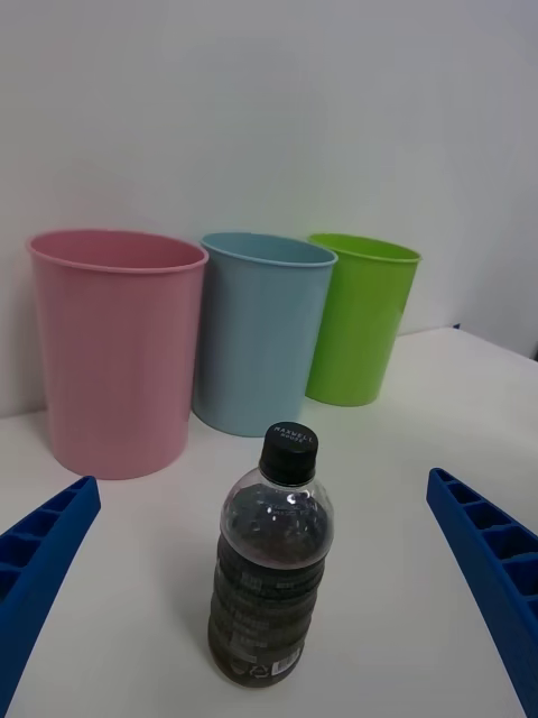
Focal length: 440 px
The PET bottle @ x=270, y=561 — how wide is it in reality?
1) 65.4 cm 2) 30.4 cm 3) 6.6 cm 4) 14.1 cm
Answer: 3)
